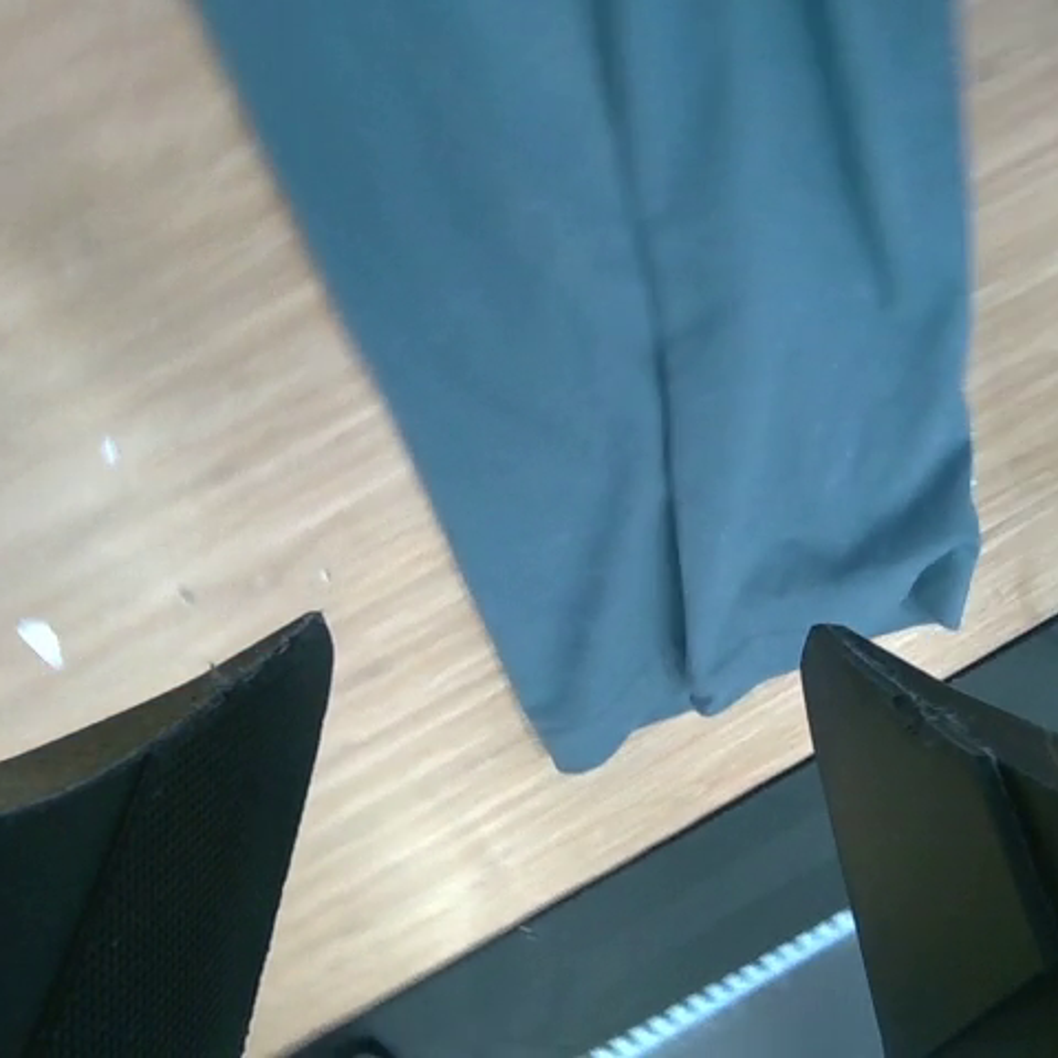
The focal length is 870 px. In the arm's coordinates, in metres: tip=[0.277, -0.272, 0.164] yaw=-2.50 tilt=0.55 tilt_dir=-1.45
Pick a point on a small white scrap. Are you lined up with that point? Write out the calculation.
Small white scrap: at (40, 638)
Spot straight below the gripper: (442, 413)
Gap right in the image: about -0.134 m
Gap up in the image: about -0.066 m
Image right, in the arm's axes = (cos(yaw), sin(yaw)) = (cos(-2.50), sin(-2.50)) = (-0.801, -0.598)
Image up, in the arm's axes = (-sin(yaw), cos(yaw)) = (0.598, -0.801)
Move = gap right * image right + gap up * image up = -0.134 * (-0.801, -0.598) + (-0.066) * (0.598, -0.801) = (0.068, 0.133) m
New position = tip + move = (0.277, -0.272) + (0.068, 0.133) = (0.345, -0.139) m
Length of the move = sqrt(0.068^2 + 0.133^2) = 0.149 m
Lined up (within 0.02 m)? 0.149 >= 0.02, so no
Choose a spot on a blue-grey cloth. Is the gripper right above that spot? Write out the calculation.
Blue-grey cloth: at (638, 243)
Spot straight below the gripper: (442, 413)
Gap right in the image: about 0.066 m
Gap up in the image: about 0.051 m
Image right, in the arm's axes = (cos(yaw), sin(yaw)) = (cos(-2.50), sin(-2.50)) = (-0.801, -0.598)
Image up, in the arm's axes = (-sin(yaw), cos(yaw)) = (0.598, -0.801)
Move = gap right * image right + gap up * image up = 0.066 * (-0.801, -0.598) + 0.051 * (0.598, -0.801) = (-0.022, -0.080) m
New position = tip + move = (0.277, -0.272) + (-0.022, -0.080) = (0.255, -0.352) m
Length of the move = sqrt((-0.022)^2 + (-0.080)^2) = 0.083 m
Lined up (within 0.02 m)? 0.083 >= 0.02, so no
